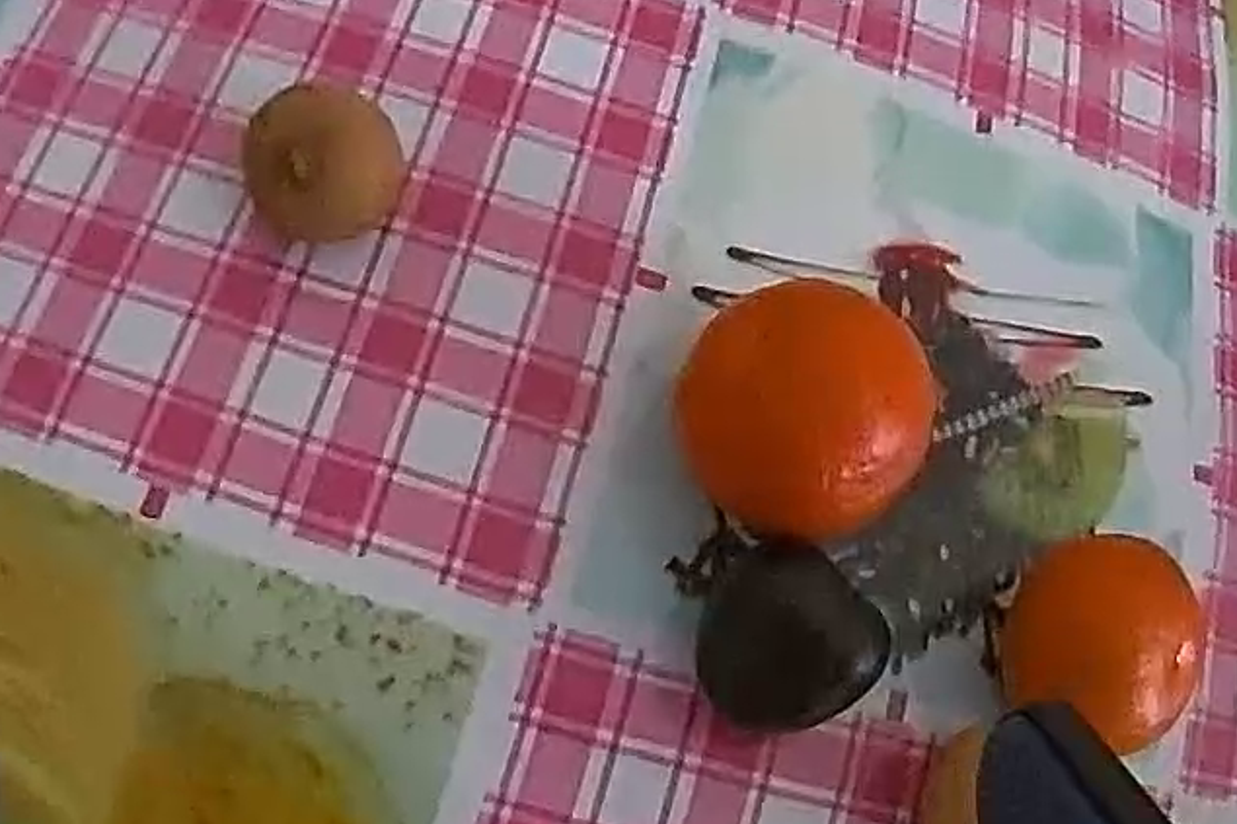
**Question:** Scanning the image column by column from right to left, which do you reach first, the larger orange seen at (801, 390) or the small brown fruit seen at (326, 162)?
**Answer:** The larger orange

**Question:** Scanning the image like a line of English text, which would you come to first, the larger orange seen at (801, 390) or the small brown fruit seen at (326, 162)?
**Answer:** The small brown fruit

